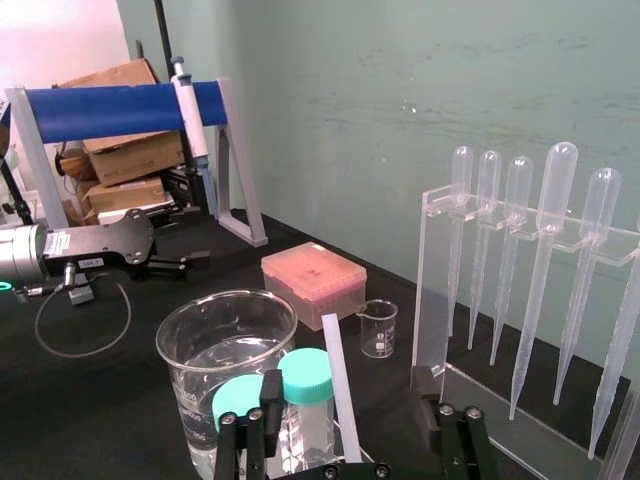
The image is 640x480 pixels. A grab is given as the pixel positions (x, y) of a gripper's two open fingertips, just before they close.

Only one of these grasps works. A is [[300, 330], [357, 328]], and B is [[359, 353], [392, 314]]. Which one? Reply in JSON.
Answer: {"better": "B", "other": "finger_hits_object"}

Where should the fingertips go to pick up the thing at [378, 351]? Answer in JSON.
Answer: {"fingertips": [[347, 331], [406, 333]]}

